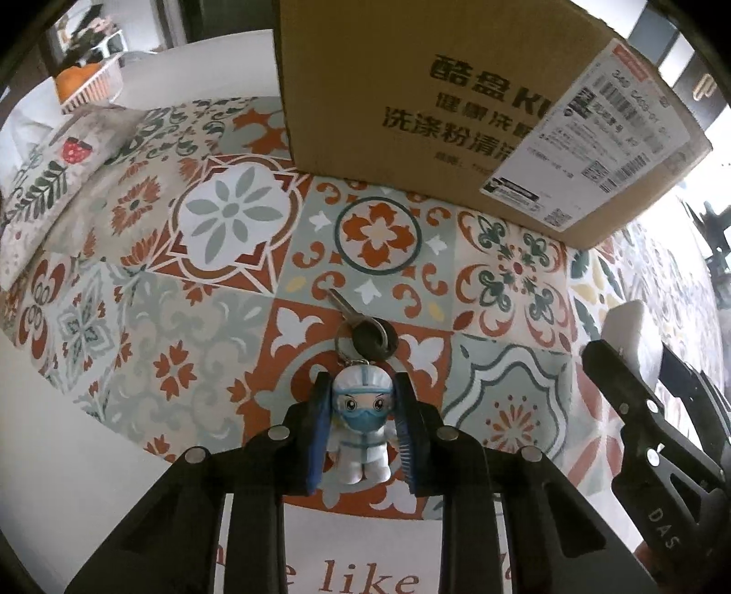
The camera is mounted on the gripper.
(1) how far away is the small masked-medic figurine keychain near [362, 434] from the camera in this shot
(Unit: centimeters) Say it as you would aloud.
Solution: Eleven centimetres
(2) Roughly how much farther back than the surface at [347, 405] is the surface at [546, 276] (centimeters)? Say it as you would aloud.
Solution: Six centimetres
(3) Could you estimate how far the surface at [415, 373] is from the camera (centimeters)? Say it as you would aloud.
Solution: Fourteen centimetres
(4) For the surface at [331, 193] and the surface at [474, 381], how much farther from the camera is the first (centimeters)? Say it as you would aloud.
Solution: Three centimetres
